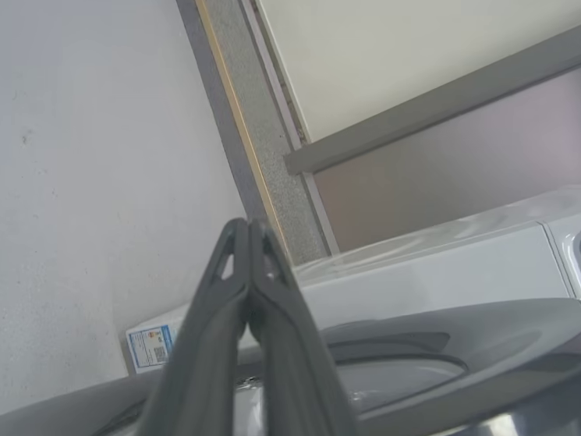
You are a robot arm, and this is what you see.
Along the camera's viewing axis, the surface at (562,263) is 43.4 cm out.
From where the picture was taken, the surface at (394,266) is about 49.1 cm away.
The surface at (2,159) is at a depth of 70.6 cm.
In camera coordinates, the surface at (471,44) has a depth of 121.1 cm.
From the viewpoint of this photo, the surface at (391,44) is 130.9 cm away.
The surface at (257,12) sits 148.6 cm from the camera.
